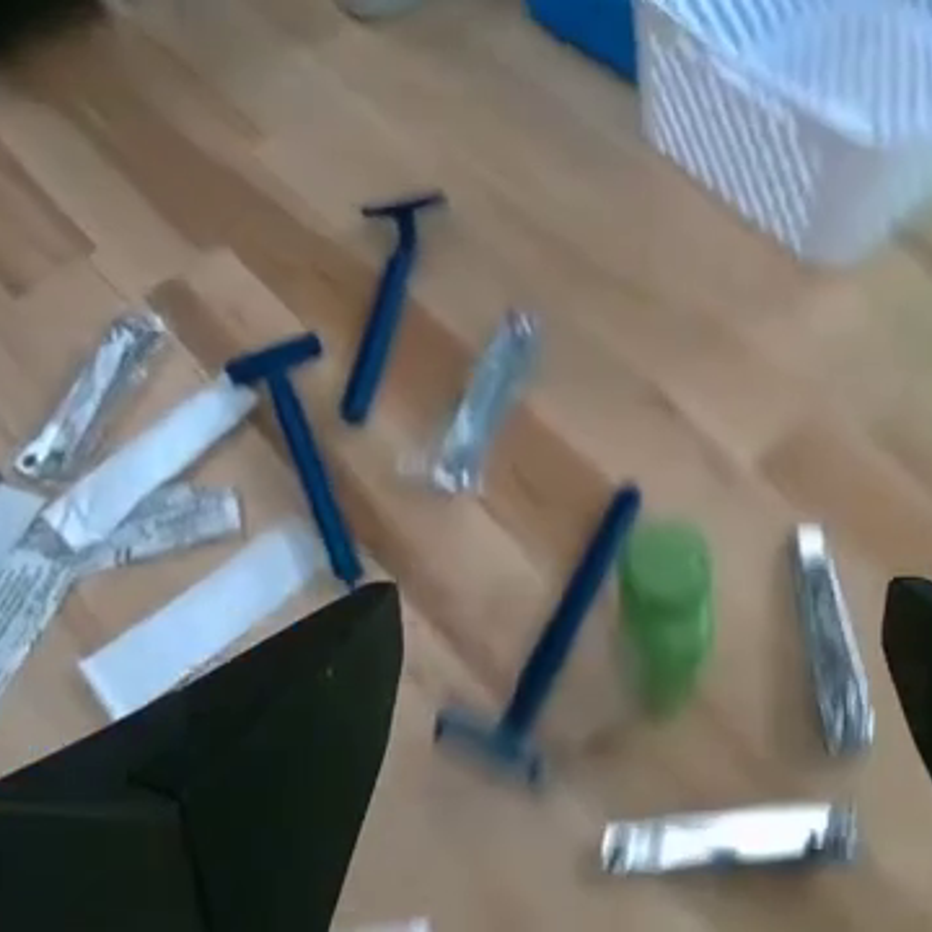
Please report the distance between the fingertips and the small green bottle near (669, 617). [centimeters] Approximately 10.9 centimeters.
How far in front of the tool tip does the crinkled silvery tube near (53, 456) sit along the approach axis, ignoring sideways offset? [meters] Roughly 0.220 meters.
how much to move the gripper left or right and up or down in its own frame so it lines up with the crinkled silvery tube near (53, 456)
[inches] Shift 8.8 inches left and 2.3 inches down.
